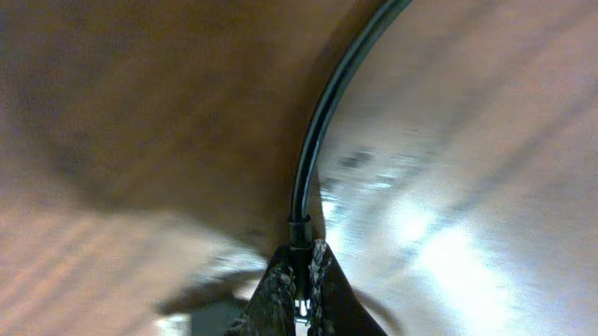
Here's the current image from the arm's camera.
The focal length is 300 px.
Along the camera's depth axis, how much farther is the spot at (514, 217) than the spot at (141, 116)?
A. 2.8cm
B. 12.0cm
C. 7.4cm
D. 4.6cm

A

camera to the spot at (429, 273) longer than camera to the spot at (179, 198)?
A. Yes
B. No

A

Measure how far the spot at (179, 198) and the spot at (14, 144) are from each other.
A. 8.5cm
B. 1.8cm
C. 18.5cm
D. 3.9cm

D

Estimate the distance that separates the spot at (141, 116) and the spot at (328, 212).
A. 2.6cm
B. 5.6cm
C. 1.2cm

B

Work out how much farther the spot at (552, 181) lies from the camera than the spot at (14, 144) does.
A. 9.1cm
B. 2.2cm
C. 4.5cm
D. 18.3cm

B

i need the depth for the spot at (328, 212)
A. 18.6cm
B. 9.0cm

B

